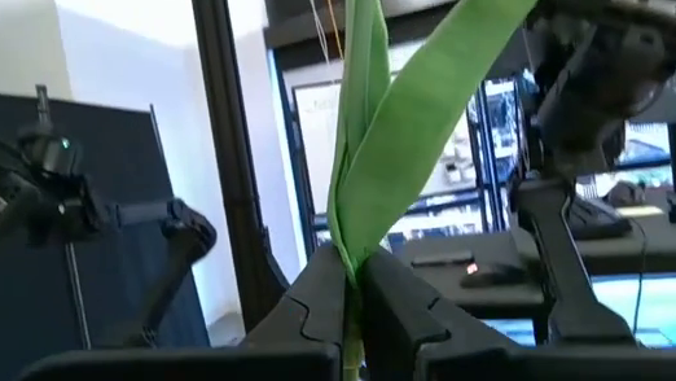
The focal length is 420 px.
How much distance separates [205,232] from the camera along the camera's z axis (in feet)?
2.598

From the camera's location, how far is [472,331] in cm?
6.3

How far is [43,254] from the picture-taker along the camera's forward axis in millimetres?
1816

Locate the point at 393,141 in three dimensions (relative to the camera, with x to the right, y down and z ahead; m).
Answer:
(0.013, -0.011, 0.098)

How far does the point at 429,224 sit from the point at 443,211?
0.134 metres

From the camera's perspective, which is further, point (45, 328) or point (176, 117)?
point (176, 117)

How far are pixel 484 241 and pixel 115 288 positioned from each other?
1924 mm

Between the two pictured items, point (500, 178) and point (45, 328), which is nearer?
point (45, 328)

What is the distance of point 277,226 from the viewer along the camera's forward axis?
3184 mm

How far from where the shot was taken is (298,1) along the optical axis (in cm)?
323.9

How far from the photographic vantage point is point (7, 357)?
1596mm

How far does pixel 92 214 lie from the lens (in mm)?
568

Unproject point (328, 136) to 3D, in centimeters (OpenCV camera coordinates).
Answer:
(-6.9, -36.2, 282.3)

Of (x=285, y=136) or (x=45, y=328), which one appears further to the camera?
(x=285, y=136)

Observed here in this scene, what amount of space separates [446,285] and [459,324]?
0.880 m

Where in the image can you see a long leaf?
(439, 100)

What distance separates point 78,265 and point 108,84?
1150 mm

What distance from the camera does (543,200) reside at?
58.7cm
